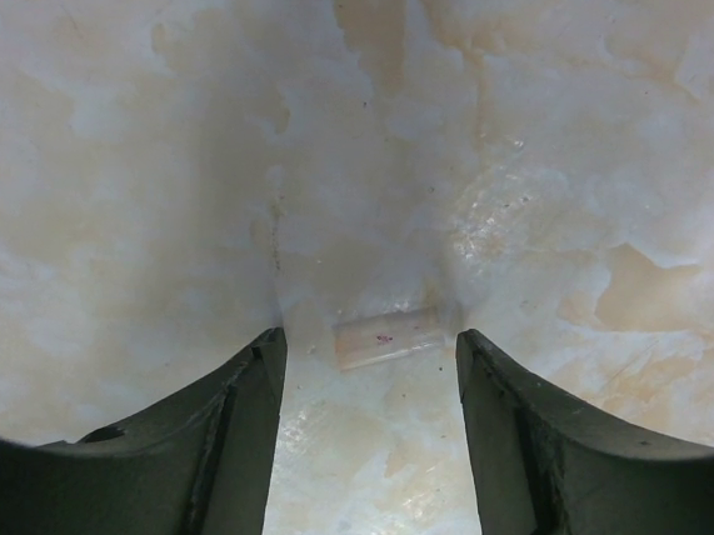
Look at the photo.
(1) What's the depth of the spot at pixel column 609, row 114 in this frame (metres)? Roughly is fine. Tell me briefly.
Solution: About 0.13 m.
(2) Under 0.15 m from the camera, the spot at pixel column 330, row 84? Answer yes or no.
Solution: yes
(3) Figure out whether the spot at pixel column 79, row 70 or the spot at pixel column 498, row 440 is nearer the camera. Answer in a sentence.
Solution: The spot at pixel column 498, row 440 is closer.
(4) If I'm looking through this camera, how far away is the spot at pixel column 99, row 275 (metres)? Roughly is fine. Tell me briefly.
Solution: 0.14 m from the camera.
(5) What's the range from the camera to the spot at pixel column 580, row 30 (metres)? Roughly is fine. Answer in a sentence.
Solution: I'd estimate 0.12 m.
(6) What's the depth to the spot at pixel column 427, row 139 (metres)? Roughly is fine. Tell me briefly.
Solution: 0.13 m, roughly.
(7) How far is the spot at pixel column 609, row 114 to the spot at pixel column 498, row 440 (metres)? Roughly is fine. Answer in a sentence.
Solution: I get 0.09 m.
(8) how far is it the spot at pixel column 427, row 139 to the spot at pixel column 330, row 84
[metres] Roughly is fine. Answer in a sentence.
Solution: It's about 0.03 m.
